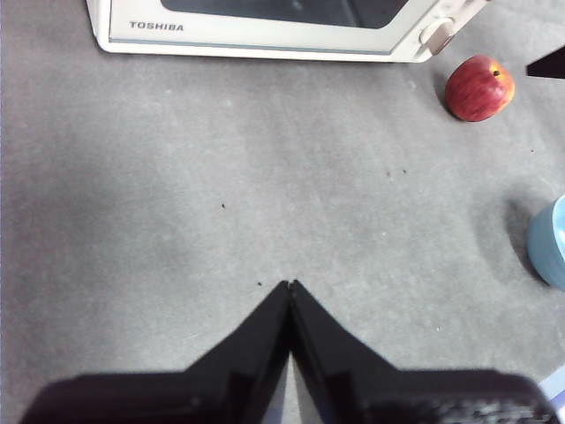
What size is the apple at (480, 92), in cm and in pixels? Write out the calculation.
Real size ≈ 7.1 cm
Edges: (457, 69), (498, 110)
Apparent size = √((498 − 457)² + (110 − 69)²) = 58 px
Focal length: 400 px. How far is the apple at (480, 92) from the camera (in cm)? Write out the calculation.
Depth = focal length × real size ÷ apparent size = 400 × 7.1 ÷ 58 = 49.0 cm
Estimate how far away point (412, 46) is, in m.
0.44
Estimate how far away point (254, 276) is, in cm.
33.2
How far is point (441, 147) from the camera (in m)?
0.49
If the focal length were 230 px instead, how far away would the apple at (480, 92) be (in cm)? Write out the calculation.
Depth = focal length × real size ÷ apparent size = 230 × 7.1 ÷ 58 = 28.2 cm
